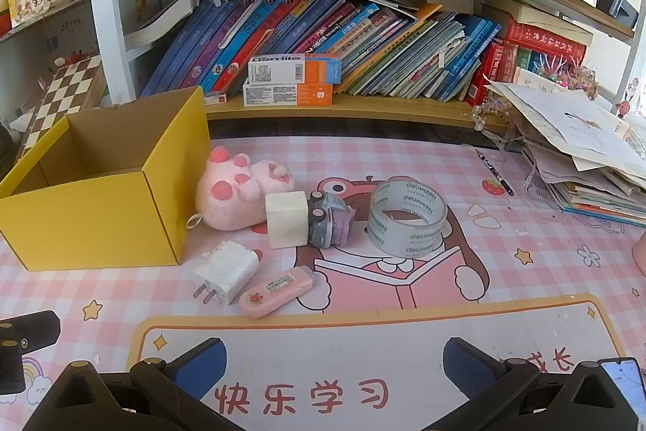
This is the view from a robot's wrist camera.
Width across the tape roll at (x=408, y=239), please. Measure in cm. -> Approximately 7.7 cm.
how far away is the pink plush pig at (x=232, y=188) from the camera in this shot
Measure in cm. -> Approximately 31.5 cm.
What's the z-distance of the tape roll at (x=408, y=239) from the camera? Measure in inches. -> Approximately 13.0 in.
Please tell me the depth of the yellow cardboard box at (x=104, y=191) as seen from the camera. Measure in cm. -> Approximately 24.5 cm.
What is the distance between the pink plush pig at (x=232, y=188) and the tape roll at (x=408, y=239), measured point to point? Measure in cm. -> Approximately 18.1 cm.
